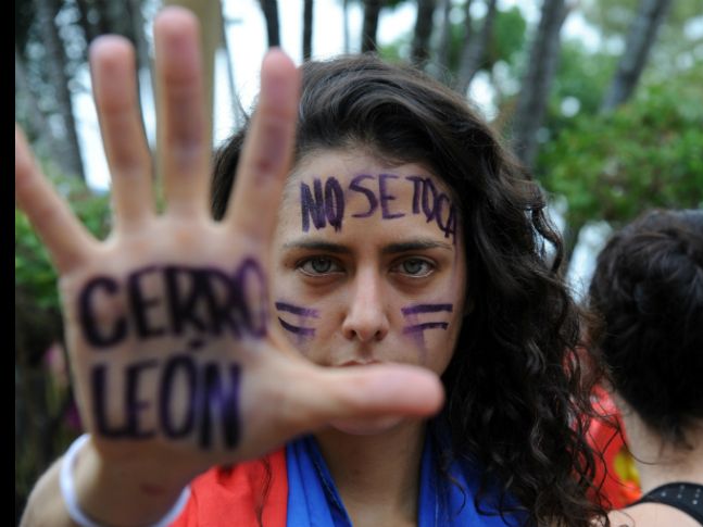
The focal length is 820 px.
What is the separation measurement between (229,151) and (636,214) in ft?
11.8

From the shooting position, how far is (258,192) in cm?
121

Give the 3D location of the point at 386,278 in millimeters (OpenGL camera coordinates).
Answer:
(76, -33, -1806)

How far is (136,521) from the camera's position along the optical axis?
133cm

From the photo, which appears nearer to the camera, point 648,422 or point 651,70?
point 648,422

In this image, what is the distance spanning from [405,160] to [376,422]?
62 centimetres

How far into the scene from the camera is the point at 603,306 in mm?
2766

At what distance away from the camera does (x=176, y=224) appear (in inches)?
47.7

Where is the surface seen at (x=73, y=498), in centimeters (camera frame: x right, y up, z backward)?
(-45, -38, -135)

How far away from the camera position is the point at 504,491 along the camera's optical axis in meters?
2.01

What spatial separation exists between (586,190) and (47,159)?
348 cm

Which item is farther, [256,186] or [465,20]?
[465,20]

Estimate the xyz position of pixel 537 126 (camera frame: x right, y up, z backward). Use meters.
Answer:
(1.27, 0.94, -5.60)

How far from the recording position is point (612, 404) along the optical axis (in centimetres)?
290

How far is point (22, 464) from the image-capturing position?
3.98 meters

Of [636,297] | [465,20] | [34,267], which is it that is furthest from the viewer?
[465,20]

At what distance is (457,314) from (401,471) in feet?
1.36

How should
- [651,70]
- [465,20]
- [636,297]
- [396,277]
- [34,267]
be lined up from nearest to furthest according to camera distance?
[396,277] → [636,297] → [34,267] → [465,20] → [651,70]

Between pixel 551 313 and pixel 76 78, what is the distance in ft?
16.7

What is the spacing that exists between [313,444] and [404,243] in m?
0.54

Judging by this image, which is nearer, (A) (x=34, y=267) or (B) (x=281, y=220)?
(B) (x=281, y=220)

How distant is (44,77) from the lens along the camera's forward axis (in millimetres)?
7064

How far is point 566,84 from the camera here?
38.1ft
